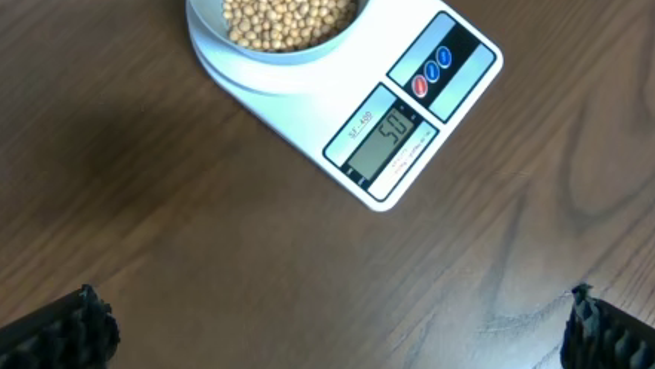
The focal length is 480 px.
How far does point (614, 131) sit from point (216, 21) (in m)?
0.300

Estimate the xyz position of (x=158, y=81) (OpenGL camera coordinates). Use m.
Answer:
(-0.129, 0.079, -0.368)

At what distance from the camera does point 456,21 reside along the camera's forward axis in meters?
0.348

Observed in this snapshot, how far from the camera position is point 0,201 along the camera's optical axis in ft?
1.168

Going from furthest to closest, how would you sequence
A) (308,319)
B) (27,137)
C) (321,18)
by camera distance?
(27,137)
(308,319)
(321,18)

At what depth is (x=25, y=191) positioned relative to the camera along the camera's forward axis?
1.171 feet

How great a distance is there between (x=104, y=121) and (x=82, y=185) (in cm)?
5.0

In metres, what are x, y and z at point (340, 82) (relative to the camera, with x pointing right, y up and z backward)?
(0.010, 0.072, -0.339)

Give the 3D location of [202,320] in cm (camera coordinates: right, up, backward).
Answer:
(-8.5, -9.3, -33.9)

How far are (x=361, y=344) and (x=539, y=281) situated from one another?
5.19 inches

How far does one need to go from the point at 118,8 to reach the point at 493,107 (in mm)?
305

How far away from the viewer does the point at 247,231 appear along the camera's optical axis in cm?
34.8

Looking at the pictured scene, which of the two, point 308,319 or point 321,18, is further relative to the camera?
point 308,319

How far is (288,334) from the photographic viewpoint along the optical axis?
0.337 m

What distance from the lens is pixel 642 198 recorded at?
34.6 cm

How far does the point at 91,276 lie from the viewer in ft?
1.135

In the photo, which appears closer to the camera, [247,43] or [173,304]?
[247,43]

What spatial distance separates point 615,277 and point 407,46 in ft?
0.723

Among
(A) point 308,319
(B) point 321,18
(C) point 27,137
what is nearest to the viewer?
(B) point 321,18

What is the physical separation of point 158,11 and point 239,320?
0.245 meters

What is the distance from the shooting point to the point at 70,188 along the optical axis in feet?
1.169

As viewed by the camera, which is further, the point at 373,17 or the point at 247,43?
the point at 373,17

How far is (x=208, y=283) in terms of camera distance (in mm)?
343
